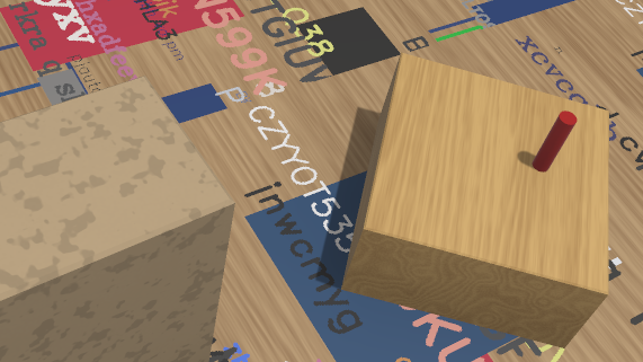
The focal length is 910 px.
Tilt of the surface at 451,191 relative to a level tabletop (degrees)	0°
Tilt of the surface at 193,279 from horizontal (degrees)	90°
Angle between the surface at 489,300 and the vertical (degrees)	0°
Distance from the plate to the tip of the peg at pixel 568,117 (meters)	0.02 metres
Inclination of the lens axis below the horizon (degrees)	51°
